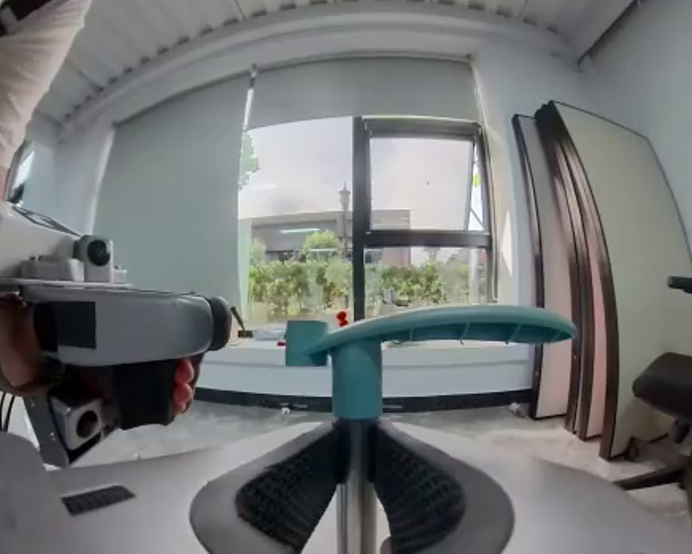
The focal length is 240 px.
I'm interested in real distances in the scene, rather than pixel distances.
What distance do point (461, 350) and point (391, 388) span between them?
18.35 inches

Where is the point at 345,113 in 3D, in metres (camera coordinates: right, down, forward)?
(-0.013, -1.233, 1.648)

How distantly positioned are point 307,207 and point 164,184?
134.7cm

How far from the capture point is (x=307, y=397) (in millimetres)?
1301

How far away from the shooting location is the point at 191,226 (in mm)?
1742

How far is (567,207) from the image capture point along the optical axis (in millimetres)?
998

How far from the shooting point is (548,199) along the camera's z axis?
112.7cm

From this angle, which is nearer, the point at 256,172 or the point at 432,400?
the point at 432,400

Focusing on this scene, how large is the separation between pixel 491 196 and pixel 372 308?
3.925 feet

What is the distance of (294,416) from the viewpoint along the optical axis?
3.902 ft

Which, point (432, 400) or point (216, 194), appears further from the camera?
point (216, 194)

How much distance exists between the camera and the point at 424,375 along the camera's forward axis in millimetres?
1280

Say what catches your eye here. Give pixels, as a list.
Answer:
- dustpan (434, 327)

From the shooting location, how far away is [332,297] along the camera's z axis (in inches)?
66.32

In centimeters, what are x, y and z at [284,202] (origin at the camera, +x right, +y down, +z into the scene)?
(-44.7, -55.1, 171.9)

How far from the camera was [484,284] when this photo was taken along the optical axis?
1616 millimetres

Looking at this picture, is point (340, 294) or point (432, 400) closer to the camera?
point (432, 400)

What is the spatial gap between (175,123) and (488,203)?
278.2 cm
